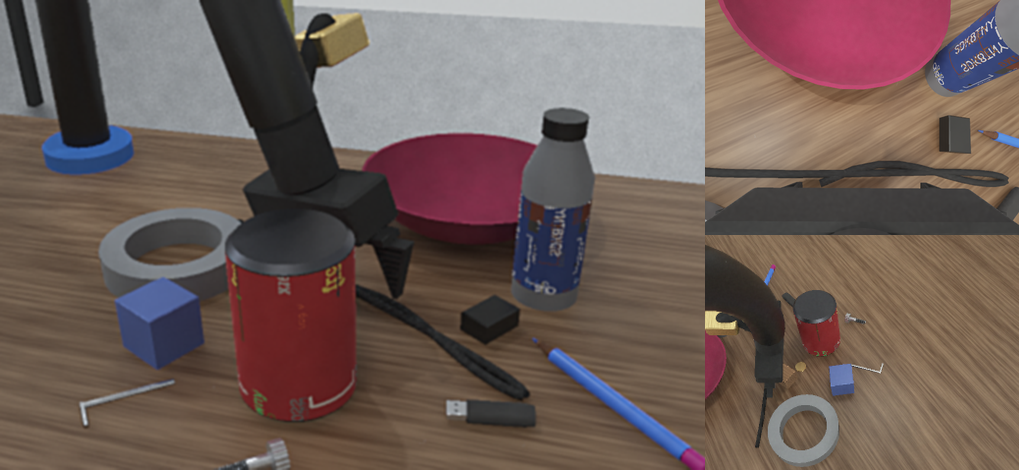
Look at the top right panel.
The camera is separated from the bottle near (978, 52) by 13.6 centimetres.
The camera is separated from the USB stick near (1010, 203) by 18.4 centimetres.
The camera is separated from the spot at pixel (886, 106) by 18.4 centimetres.
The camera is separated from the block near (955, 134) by 17.6 centimetres.
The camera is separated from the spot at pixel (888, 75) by 15.4 centimetres.
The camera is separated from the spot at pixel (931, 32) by 17.0 centimetres.
